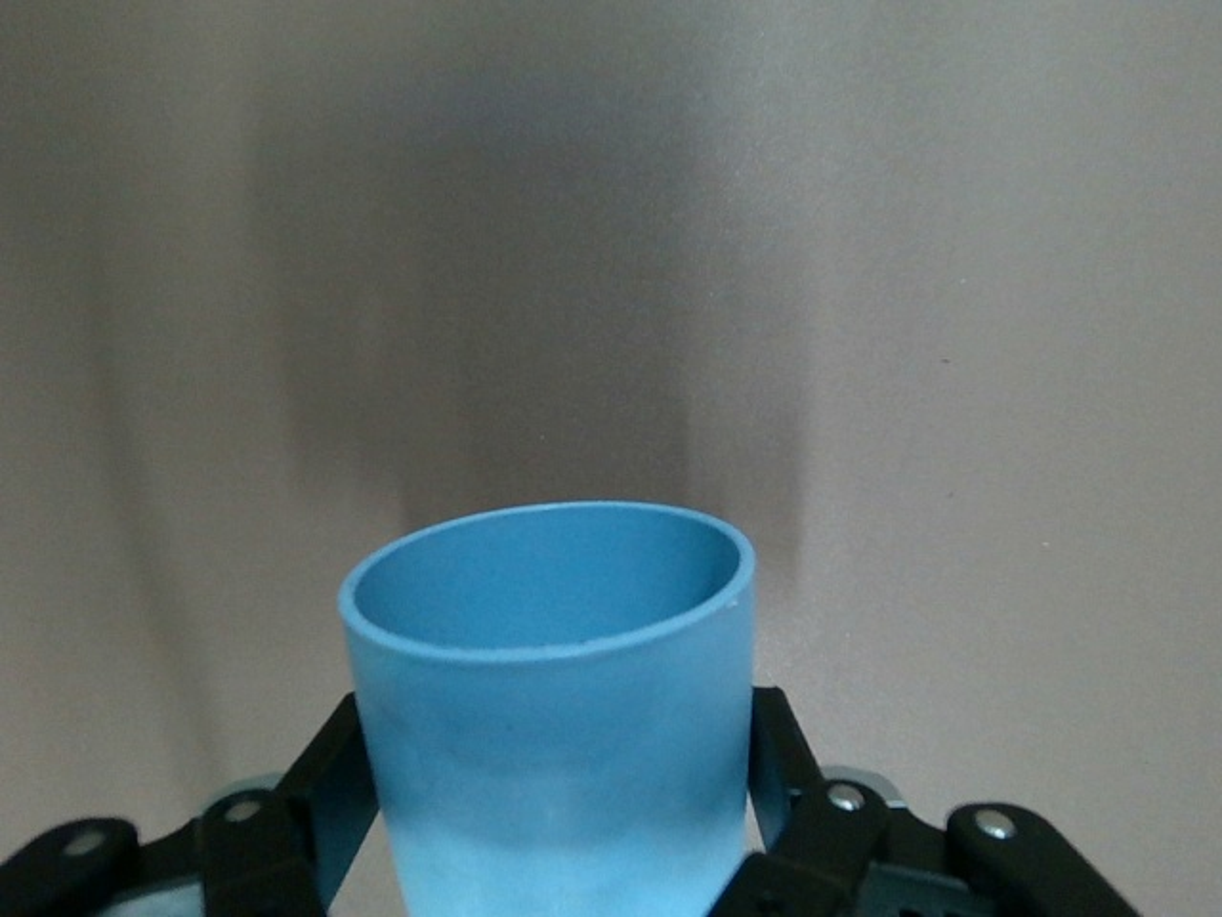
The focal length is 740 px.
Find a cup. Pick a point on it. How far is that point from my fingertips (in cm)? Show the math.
Where the fingertips would meet: at (567, 730), depth ~ 16.4 cm
Cup: at (548, 654), depth ~ 11.3 cm
Ahead = object depth - fingertip depth = 11.3 - 16.4 = -5.1 cm
Right of the fingertips ~ 0.1 cm
Down from the fingertips ~ -3.0 cm
Distance = sqrt(ahead**2 + right**2 + down**2) = sqrt((-5.1)**2 + 0.1**2 + (-3.0)**2) = 5.9 cm
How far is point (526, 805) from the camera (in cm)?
11.7
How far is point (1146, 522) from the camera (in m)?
0.20
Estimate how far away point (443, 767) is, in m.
0.12
